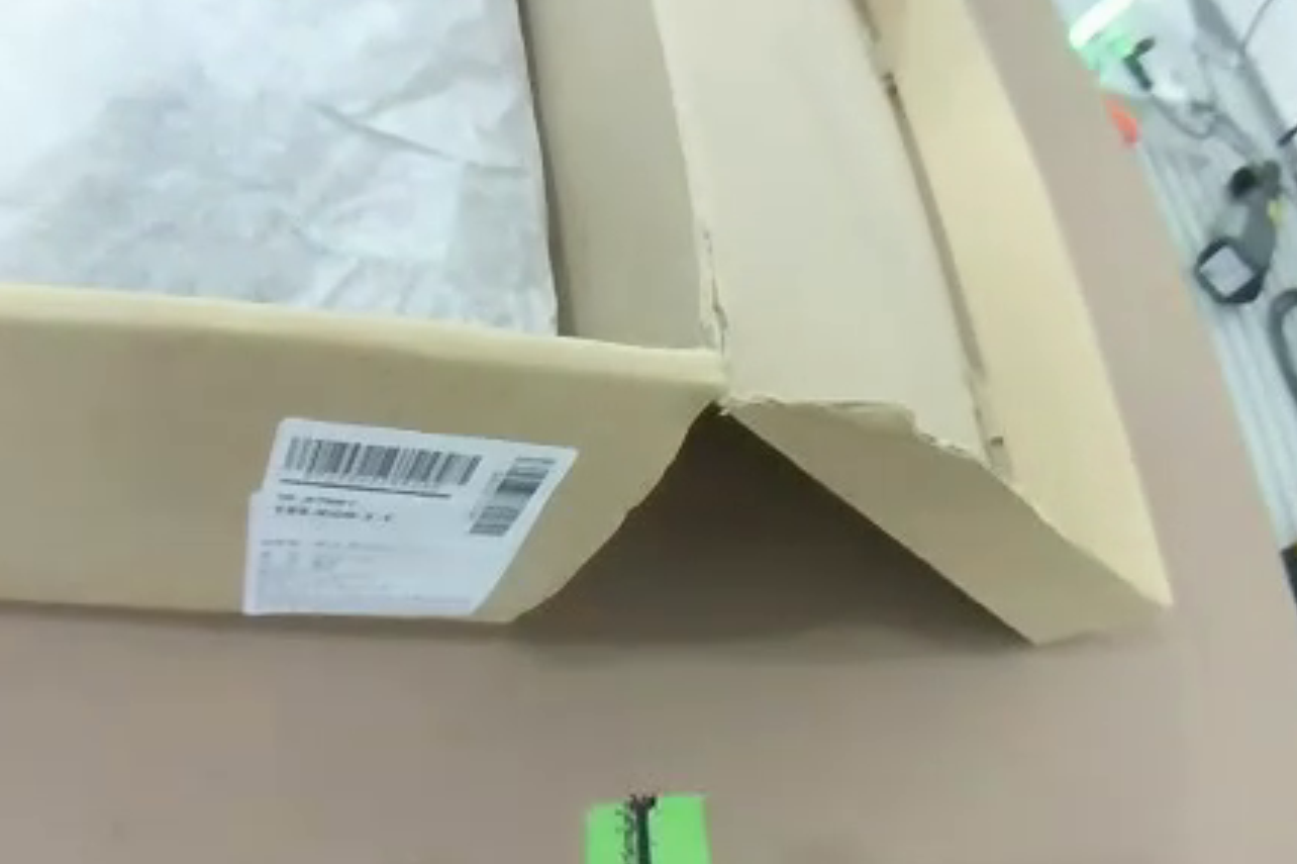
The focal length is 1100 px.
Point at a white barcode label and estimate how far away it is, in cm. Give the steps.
Pixel: (374, 519)
Opposite edges: (249, 514), (524, 536)
Span in pixels = √((524 - 249)² + (536 - 514)²) = 276 px
Physical span ≈ 5.0 cm
Depth = focal length · physical span / span in pixels = 1100 · 5.0 / 276 = 19.9 cm
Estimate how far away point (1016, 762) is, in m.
0.311
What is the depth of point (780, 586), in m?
0.304
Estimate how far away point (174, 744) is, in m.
0.230
